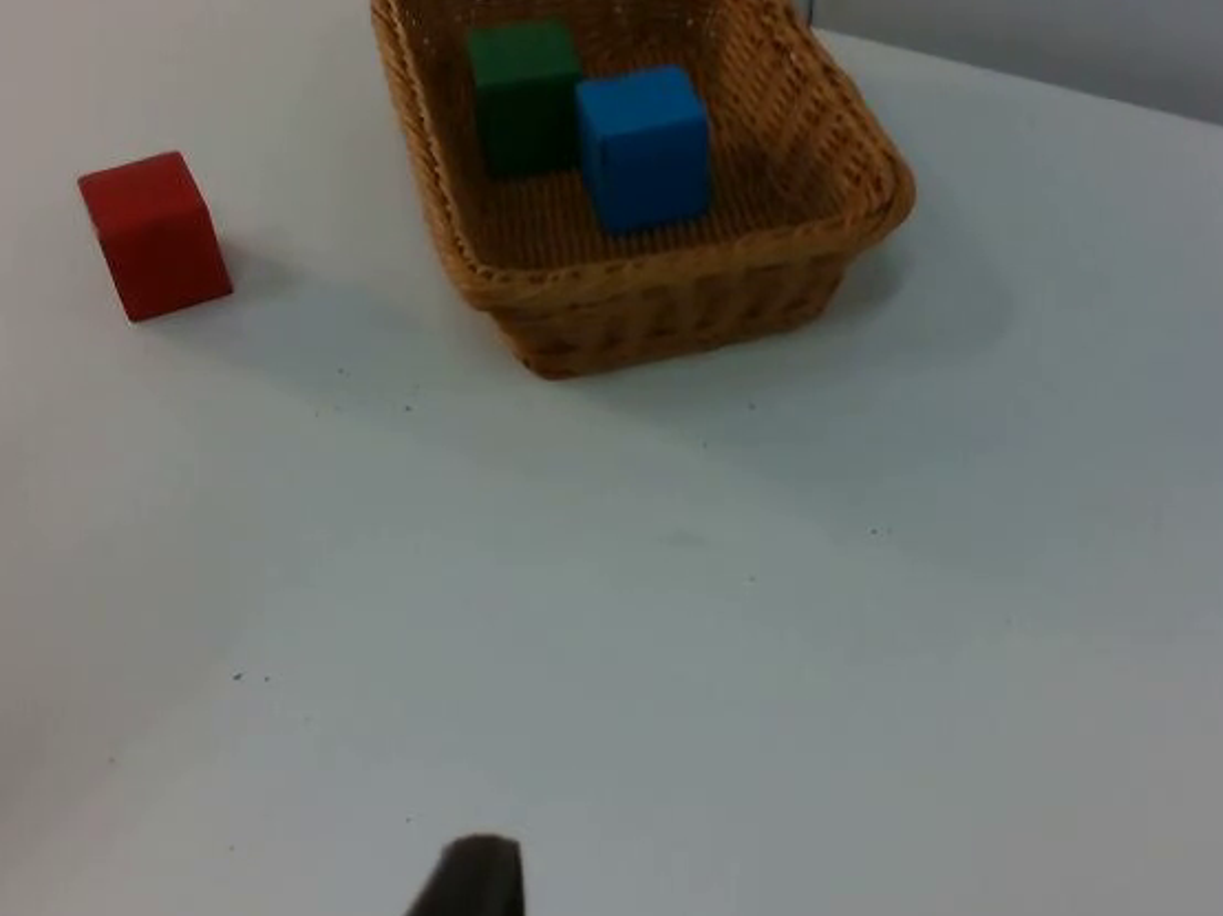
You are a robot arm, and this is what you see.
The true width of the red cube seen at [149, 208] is 4.6 cm.
